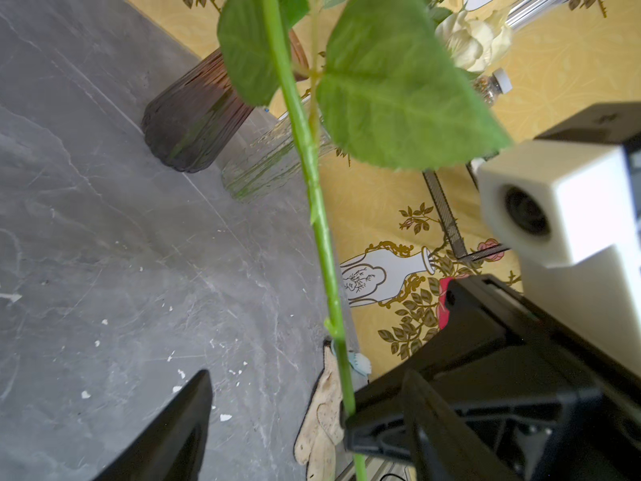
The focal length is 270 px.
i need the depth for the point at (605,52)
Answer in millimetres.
It's 557 millimetres away.
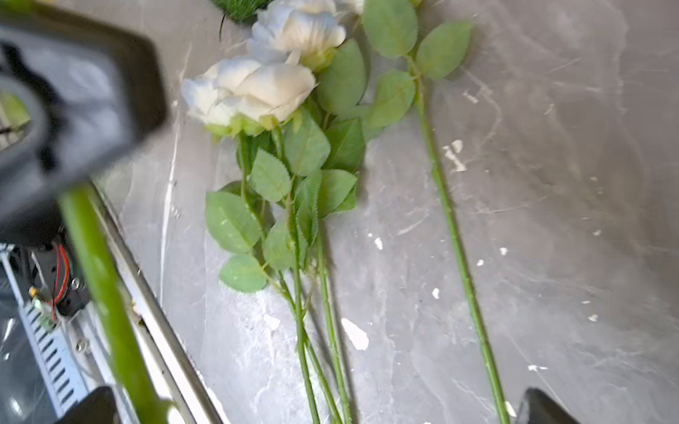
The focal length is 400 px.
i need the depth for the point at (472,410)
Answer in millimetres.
It's 289 millimetres away.
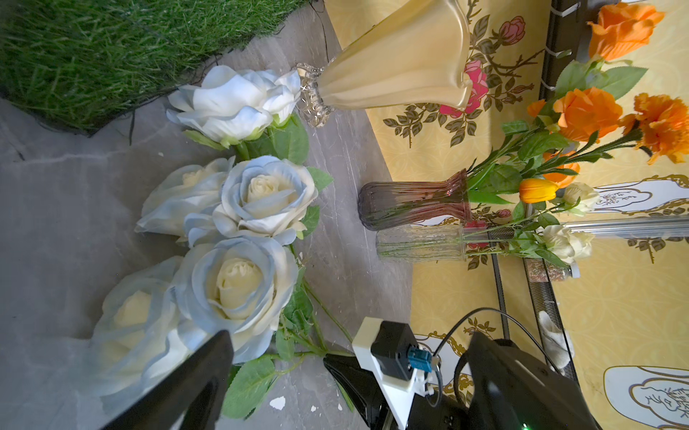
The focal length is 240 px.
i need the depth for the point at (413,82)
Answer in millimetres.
It's 288 millimetres away.
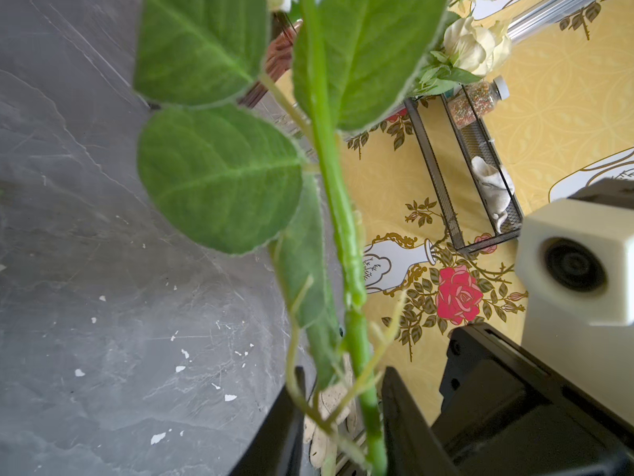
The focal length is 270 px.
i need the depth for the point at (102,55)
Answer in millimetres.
It's 326 millimetres away.
